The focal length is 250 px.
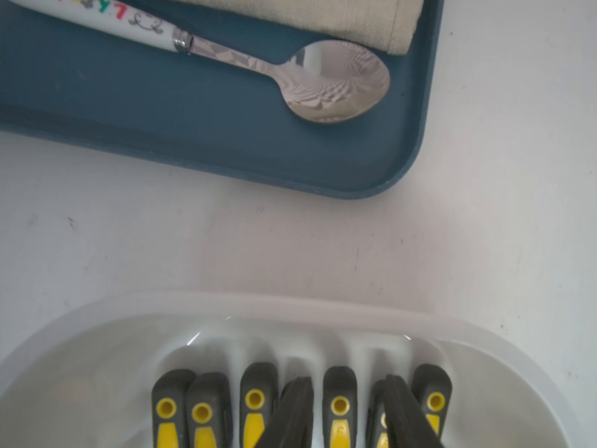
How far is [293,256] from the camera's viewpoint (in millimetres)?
136

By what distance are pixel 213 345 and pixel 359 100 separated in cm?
13.2

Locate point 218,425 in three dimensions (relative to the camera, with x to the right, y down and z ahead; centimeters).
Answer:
(-3.3, 8.1, 11.0)

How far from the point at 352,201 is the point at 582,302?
143mm

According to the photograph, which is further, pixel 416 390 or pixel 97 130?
pixel 97 130

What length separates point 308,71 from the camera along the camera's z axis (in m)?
0.130

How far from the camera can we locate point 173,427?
11.2cm

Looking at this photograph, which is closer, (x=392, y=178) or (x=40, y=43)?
(x=392, y=178)

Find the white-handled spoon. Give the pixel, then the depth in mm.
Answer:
(336, 82), 127 mm

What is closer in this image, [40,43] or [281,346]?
[281,346]

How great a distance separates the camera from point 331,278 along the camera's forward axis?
0.132 meters

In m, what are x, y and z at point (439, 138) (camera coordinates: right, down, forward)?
(0.080, -0.045, 0.136)

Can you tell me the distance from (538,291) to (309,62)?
17.0 centimetres

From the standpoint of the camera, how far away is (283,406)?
0.236 ft

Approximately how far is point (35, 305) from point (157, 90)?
119 mm

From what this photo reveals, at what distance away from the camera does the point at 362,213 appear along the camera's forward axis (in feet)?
0.443

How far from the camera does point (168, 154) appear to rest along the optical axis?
0.136 metres

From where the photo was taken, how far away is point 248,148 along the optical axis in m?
0.137
